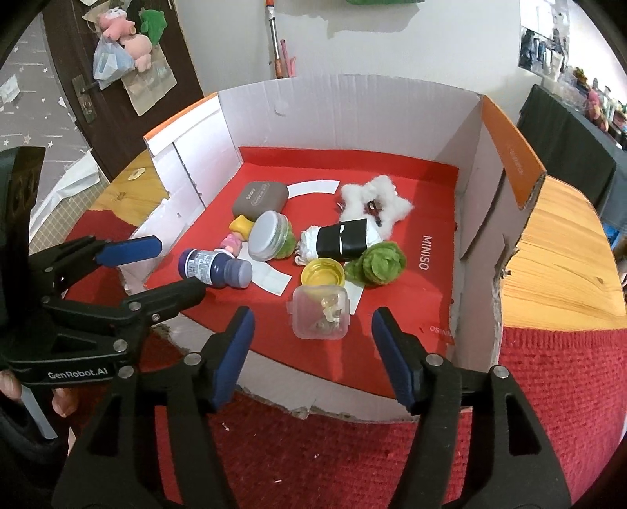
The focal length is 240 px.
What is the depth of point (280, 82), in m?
0.199
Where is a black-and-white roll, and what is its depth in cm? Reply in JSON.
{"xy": [345, 241], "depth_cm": 17.2}
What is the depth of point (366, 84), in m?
0.174
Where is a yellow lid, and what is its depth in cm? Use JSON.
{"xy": [323, 272], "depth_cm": 17.2}
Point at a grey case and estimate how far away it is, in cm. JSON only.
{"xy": [259, 200], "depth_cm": 21.9}
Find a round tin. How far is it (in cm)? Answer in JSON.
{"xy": [269, 235], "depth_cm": 17.8}
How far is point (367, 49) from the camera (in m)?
0.788
